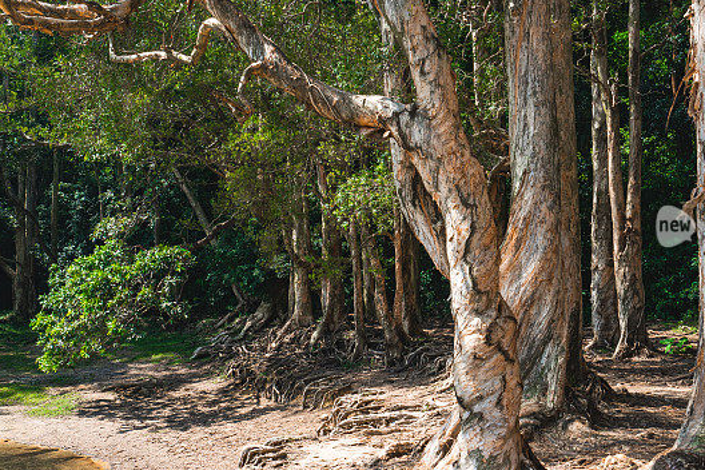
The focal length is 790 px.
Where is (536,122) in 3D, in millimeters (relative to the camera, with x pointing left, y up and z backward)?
(-1876, 1154, -7984)

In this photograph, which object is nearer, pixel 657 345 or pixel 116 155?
pixel 657 345

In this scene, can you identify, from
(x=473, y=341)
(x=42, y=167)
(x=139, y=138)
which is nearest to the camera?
(x=473, y=341)

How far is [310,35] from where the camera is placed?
10.6m

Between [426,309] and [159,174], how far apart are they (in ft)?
23.0

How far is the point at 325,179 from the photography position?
1346cm

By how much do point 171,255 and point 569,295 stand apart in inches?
309

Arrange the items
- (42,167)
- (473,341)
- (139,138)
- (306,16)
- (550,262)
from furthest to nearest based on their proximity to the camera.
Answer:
(42,167), (139,138), (306,16), (550,262), (473,341)

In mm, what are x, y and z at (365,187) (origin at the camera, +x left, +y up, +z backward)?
(-180, 648, -10851)

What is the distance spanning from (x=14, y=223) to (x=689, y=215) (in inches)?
699

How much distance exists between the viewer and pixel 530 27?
7931mm

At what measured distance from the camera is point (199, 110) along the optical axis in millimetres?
13784

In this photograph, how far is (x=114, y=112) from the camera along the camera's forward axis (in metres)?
13.2

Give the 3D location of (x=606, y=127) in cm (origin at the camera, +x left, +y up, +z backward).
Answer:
(-451, 191, -1375)

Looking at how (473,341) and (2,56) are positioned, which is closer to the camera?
(473,341)

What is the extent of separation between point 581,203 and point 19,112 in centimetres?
1450

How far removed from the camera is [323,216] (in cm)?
1446

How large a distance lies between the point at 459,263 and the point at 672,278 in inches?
477

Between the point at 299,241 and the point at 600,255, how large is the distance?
5555 mm

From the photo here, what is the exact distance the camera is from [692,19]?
18.4 ft

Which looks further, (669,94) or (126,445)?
(669,94)

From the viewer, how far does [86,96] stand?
47.4 ft

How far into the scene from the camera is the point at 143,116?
43.7ft
